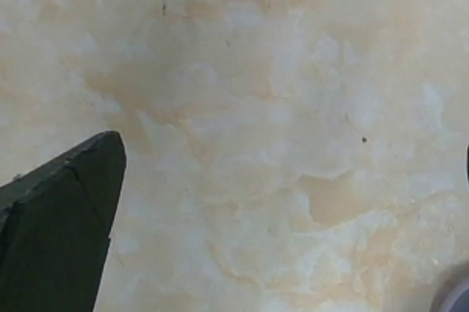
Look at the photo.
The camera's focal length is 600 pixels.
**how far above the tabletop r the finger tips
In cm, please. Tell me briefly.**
The tool tip's height over the tabletop is 16.8 centimeters.

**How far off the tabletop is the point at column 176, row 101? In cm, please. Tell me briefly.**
Measured up from the tabletop, the point at column 176, row 101 is at 0.0 centimeters.

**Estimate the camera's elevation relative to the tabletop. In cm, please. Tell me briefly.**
The camera is 31.7 centimeters above the tabletop.

